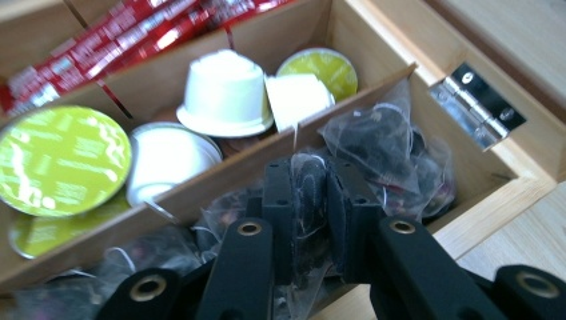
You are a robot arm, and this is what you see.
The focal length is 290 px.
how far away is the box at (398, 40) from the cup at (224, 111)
9.7 cm
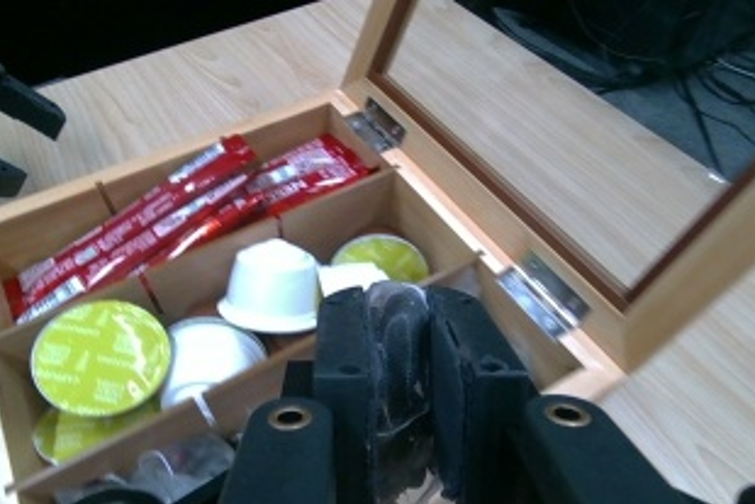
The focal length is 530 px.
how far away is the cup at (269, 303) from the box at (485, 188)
11.4 cm
